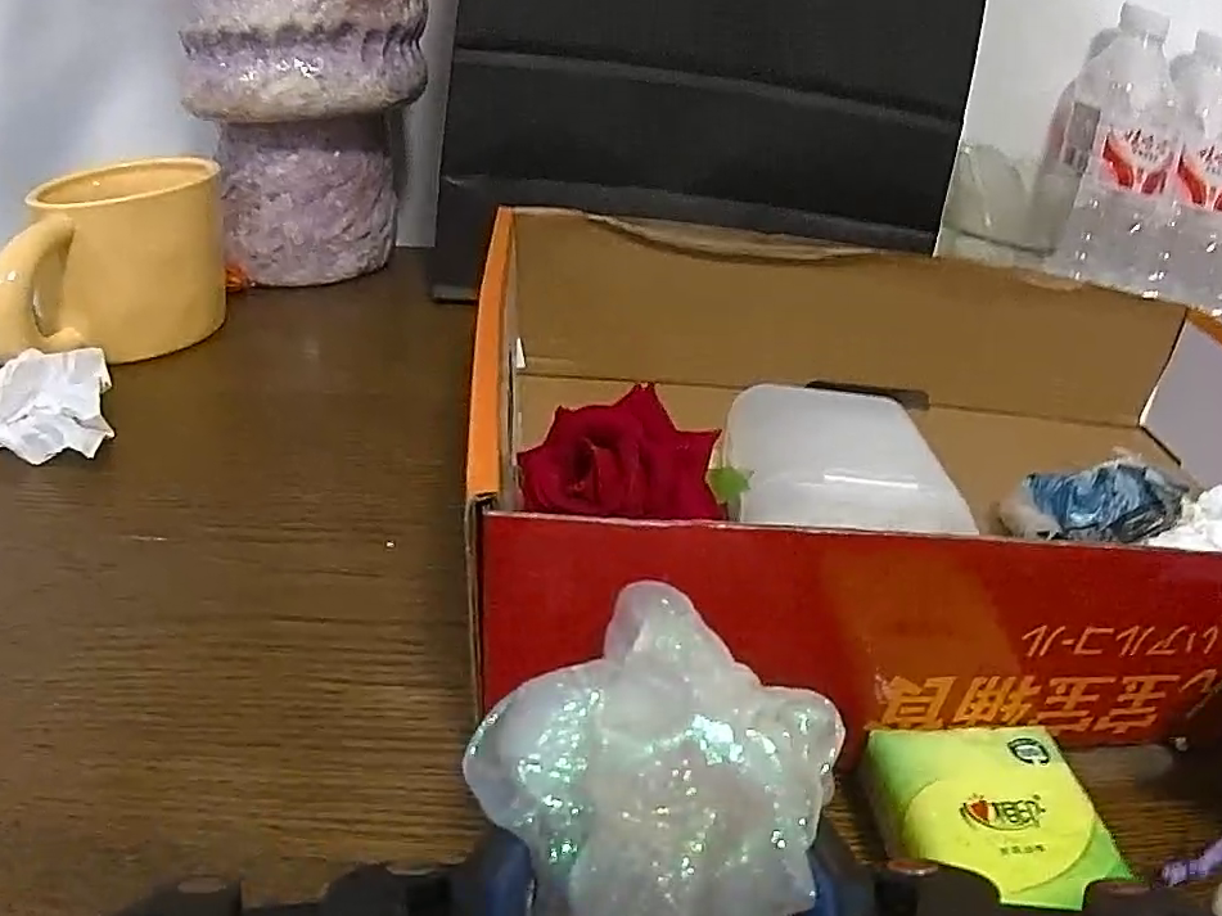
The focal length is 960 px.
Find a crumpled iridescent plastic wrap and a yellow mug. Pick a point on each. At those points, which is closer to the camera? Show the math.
Crumpled iridescent plastic wrap: at (659, 797), depth ≈ 12.4 cm
Yellow mug: at (120, 264), depth ≈ 34.7 cm
Comparison: 12.4 < 34.7
Closer to the camera: crumpled iridescent plastic wrap
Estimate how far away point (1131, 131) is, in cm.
49.3
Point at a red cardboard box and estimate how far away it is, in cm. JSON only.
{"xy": [993, 630], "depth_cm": 20.2}
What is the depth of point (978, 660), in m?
0.21
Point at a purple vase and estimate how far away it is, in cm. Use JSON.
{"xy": [306, 64], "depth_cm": 38.7}
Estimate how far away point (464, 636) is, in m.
0.26
